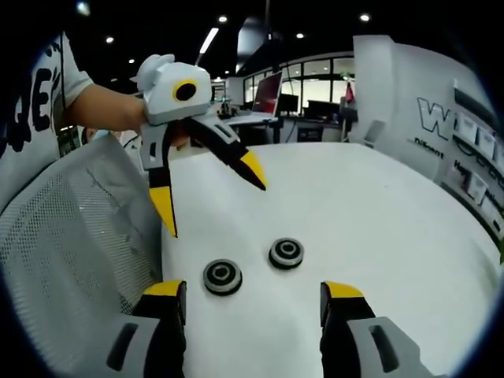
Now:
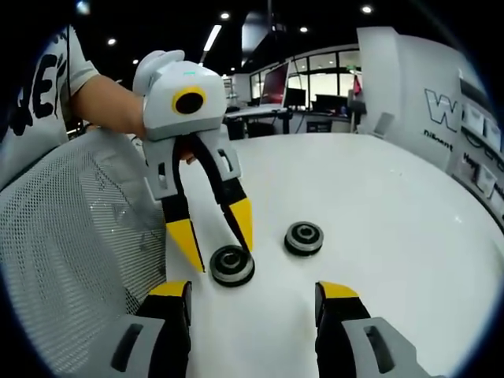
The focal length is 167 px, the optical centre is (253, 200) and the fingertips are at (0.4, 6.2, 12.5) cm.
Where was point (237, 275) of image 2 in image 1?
[226, 286]
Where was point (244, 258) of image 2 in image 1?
[233, 271]
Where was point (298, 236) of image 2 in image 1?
[281, 252]
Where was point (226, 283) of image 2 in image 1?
[217, 293]
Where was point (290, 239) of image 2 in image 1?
[273, 255]
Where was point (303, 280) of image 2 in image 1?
[286, 290]
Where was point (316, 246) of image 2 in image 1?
[297, 261]
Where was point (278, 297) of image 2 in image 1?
[263, 305]
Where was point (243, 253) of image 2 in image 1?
[232, 266]
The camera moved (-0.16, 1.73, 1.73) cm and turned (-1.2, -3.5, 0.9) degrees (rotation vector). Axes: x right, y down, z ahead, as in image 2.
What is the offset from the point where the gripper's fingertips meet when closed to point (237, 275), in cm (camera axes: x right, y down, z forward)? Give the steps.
Match in image 1: (226, 286)
Lens distortion: small
Corrected for the turn = (226, 286) rotated by (1.2, 3.5, -0.9) degrees = (238, 281)
Shift in y = 281 − 275 = 6 px, too small to triangulate
Depth by eye ≈ 13.7 cm
Right of the camera ≈ -1.5 cm
Down from the camera ≈ 6.6 cm
From the fingertips = (right, down, depth) − fingertips = (-1.5, 6.6, 13.7) − (0.4, 6.2, 12.5) = (-1.9, 0.4, 1.2) cm
Between the fingers? maybe
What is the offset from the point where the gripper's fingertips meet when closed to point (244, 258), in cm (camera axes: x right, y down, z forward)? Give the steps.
Match in image 1: (233, 271)
Lens distortion: small
Corrected for the turn = (233, 271) rotated by (1.2, 3.5, -0.9) degrees = (244, 267)
Shift in y = 267 − 258 = 9 px, too small to triangulate
Depth by eye ≈ 15.1 cm
Right of the camera ≈ -0.9 cm
Down from the camera ≈ 5.5 cm
From the fingertips = (right, down, depth) − fingertips = (-0.9, 5.5, 15.1) − (0.4, 6.2, 12.5) = (-1.3, -0.7, 2.6) cm
Between the fingers? no
